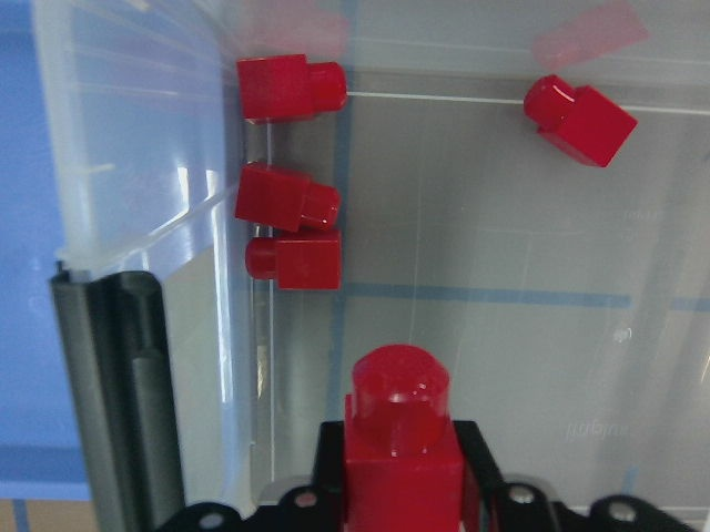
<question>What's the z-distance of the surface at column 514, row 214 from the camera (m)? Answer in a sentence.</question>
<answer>That's 0.341 m.</answer>
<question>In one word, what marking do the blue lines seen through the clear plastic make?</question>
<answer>Stripes</answer>
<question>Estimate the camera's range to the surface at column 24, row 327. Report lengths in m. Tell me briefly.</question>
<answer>Estimated at 0.355 m.</answer>
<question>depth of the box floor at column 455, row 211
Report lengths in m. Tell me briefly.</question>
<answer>Depth: 0.339 m.</answer>
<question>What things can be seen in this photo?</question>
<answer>Red blocks, a clear plastic box, a black gripper</answer>
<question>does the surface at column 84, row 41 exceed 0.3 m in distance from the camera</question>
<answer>no</answer>
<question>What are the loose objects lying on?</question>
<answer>The bottom of a clear plastic box</answer>
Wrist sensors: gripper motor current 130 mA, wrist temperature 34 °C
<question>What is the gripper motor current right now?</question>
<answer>The gripper motor current is 130 mA.</answer>
